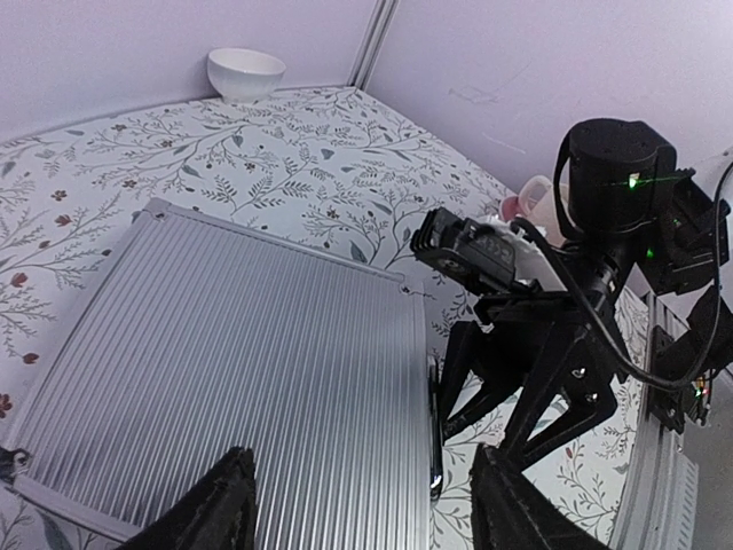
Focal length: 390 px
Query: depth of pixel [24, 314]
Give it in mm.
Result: 206
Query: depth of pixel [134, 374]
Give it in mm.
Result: 160
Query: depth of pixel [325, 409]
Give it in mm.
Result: 185
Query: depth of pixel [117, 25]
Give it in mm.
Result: 355
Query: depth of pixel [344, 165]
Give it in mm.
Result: 491
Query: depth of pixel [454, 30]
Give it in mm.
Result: 632
